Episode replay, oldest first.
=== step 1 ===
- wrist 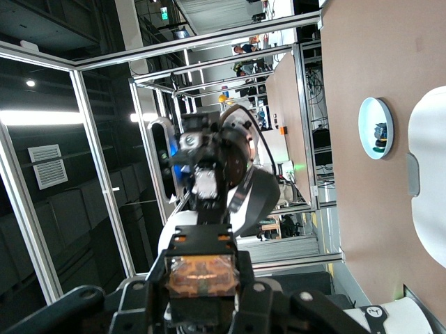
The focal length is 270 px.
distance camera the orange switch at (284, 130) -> roughly 104.6 inches
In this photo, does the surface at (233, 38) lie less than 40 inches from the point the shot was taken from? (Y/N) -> N
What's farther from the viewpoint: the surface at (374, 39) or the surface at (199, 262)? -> the surface at (374, 39)
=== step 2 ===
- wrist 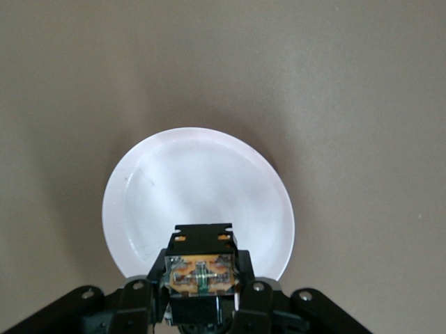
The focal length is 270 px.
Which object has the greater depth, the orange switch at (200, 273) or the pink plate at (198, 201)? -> the pink plate
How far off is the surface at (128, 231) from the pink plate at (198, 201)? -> roughly 3.3 inches
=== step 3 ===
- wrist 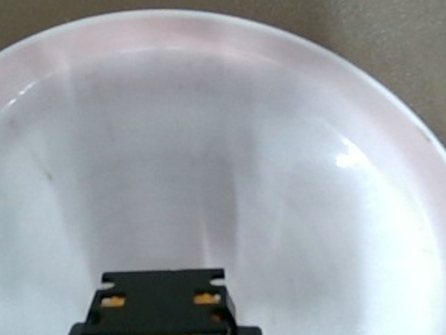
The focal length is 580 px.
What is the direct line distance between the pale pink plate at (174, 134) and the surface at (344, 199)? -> roughly 2.0 inches
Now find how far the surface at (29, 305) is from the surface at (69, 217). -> roughly 1.3 inches
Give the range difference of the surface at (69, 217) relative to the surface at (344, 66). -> roughly 1.1 inches
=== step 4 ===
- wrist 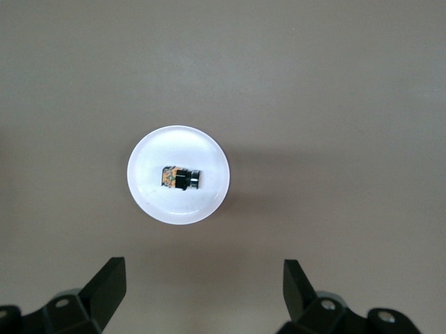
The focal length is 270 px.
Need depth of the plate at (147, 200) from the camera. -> roughly 20.0 inches
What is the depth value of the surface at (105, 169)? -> roughly 19.7 inches
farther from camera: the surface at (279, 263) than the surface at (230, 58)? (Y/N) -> Y
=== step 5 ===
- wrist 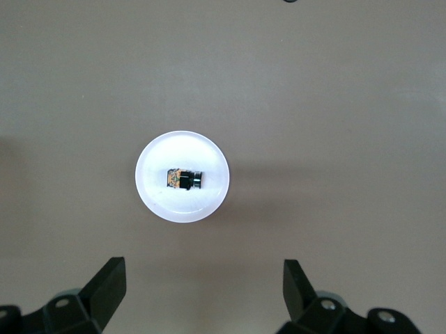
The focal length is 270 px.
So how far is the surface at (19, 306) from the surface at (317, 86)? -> roughly 30.8 inches
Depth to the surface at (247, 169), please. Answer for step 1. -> roughly 13.9 inches
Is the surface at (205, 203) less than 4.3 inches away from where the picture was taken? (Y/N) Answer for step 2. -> N
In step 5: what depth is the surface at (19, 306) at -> roughly 22.9 inches
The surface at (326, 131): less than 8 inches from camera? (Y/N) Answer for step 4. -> N
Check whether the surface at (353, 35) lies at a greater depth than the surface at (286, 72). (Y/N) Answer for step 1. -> N
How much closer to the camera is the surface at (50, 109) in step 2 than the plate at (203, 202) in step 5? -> 10.9 inches
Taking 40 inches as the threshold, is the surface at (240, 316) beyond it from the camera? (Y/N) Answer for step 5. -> N
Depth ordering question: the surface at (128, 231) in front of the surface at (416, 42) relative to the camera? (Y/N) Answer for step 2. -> N
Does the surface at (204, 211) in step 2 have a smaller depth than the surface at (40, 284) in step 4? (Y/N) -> Y
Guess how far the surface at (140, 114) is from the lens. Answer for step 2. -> roughly 10.3 inches
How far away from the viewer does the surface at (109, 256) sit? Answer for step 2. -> roughly 11.5 inches
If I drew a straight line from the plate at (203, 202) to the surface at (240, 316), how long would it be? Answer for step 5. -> roughly 10.9 inches
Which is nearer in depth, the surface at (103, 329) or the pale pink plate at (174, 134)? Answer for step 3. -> the surface at (103, 329)
